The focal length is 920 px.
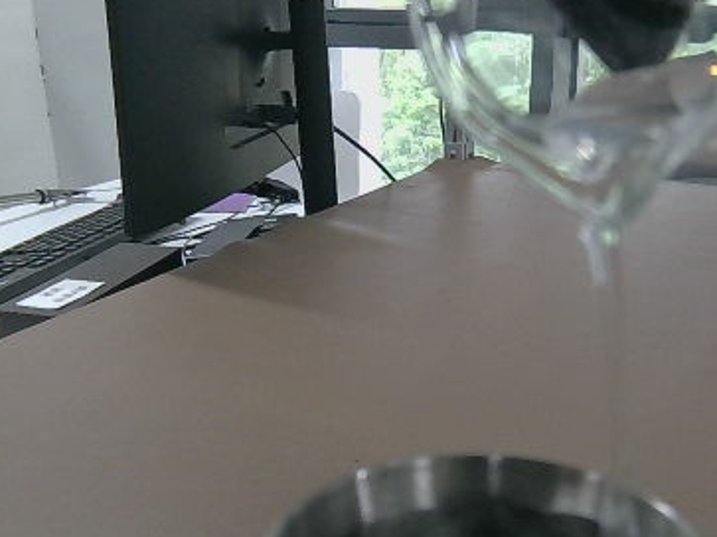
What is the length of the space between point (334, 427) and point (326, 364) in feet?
0.319

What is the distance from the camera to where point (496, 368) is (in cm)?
65.2

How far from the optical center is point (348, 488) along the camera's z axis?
0.193 metres

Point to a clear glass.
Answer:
(684, 42)

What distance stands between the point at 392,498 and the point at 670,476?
0.365 meters

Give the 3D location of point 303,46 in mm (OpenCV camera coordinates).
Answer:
(-61, -248, 1047)

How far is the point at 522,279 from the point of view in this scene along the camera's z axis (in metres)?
0.832

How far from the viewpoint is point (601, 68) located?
233mm

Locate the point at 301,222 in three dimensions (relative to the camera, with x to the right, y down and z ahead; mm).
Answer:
(-64, -51, 1033)

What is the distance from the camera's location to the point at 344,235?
3.208 ft

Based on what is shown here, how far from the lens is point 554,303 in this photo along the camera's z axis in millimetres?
770

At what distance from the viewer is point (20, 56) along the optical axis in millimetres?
2275

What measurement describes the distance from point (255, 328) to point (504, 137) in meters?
0.543

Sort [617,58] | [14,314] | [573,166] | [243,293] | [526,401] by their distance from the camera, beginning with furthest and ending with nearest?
[14,314]
[243,293]
[526,401]
[617,58]
[573,166]

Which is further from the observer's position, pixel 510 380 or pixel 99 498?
pixel 510 380

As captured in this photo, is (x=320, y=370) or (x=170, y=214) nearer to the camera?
(x=320, y=370)

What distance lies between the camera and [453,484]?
19.2cm

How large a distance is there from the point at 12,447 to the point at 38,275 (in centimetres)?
58.1
